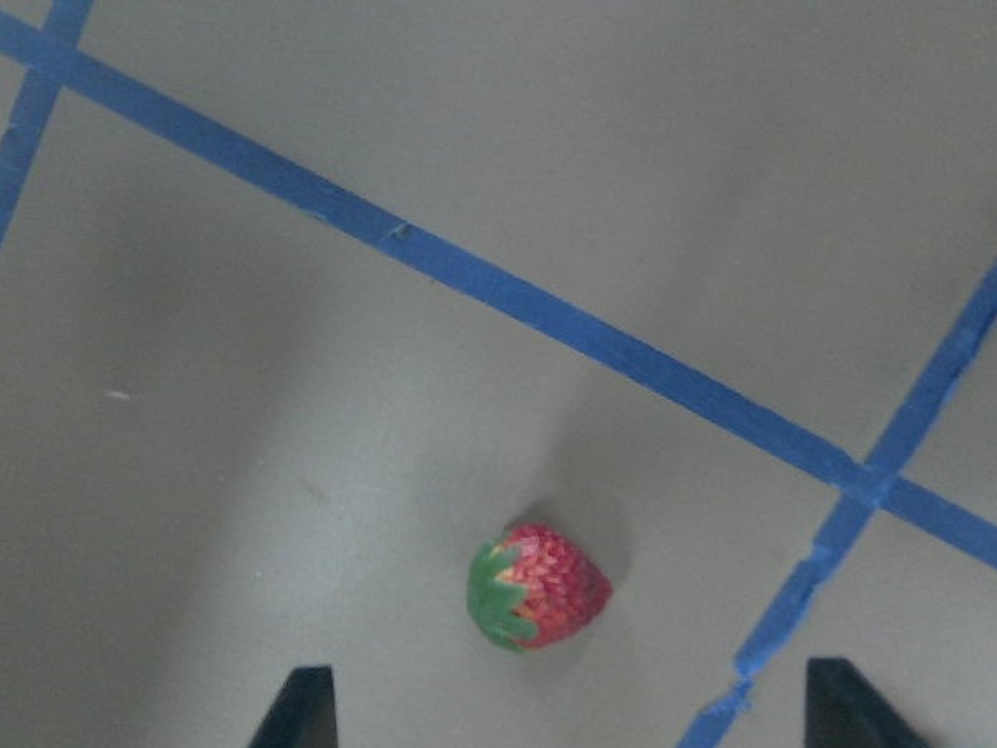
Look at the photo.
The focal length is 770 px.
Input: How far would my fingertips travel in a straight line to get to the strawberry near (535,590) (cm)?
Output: 2.7 cm
